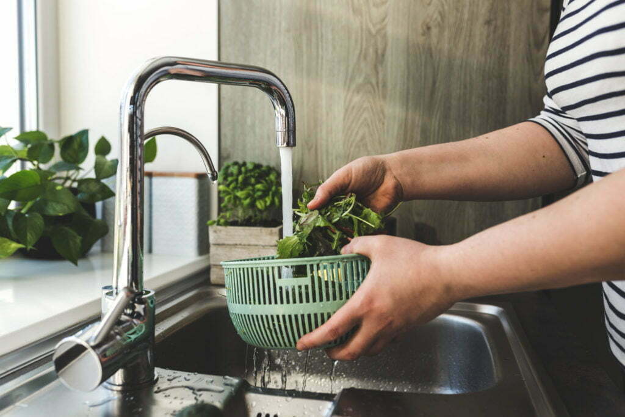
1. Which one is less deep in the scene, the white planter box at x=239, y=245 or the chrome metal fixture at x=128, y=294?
Of the white planter box at x=239, y=245 and the chrome metal fixture at x=128, y=294, the shallower in depth is the chrome metal fixture.
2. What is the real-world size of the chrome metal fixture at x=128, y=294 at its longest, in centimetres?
The physical length of the chrome metal fixture at x=128, y=294 comes to roughly 38.4 cm.
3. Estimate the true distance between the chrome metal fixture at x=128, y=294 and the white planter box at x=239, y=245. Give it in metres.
The segment joining the chrome metal fixture at x=128, y=294 and the white planter box at x=239, y=245 has a length of 0.540 m.
